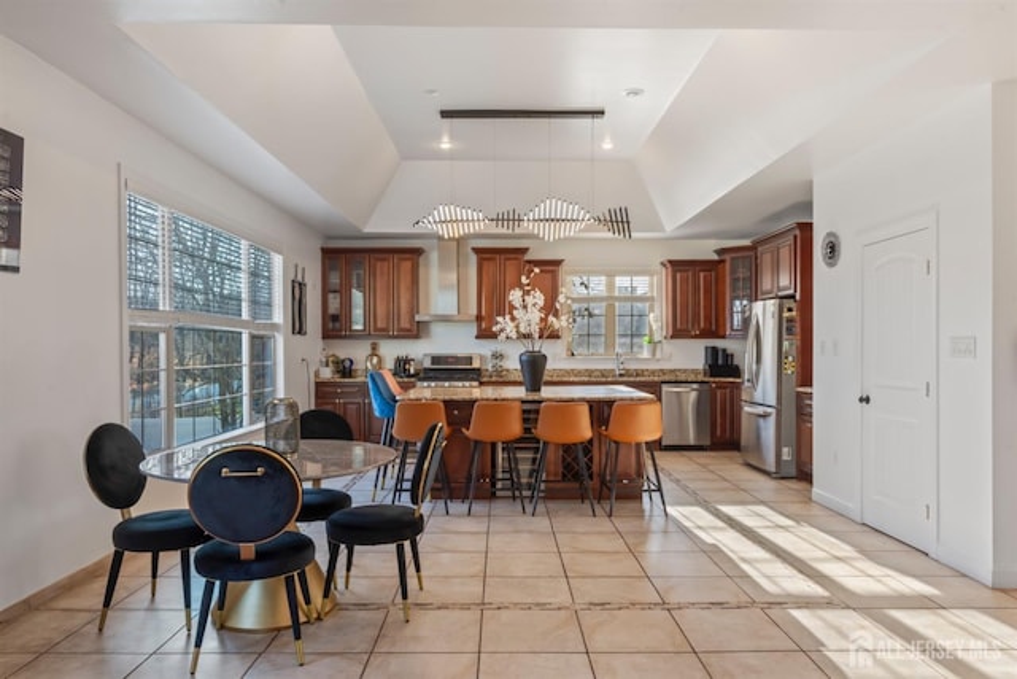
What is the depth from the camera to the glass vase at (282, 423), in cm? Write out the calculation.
Edges: (283, 397), (283, 455)
Real size parallel to the image plane ≈ 30.2 cm
Size in pixels = 455 - 397 = 58 px
Focal length ≈ 640 px
Distance from the camera = focal length × real size / size in pixels = 640 × 30.2 / 58 = 333.2 cm
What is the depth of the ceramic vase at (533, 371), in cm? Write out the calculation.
Edges: (533, 350), (533, 393)
Real size parallel to the image plane ≈ 37.6 cm
Size in pixels = 393 - 350 = 43 px
Distance from the camera = focal length × real size / size in pixels = 640 × 37.6 / 43 = 559.6 cm
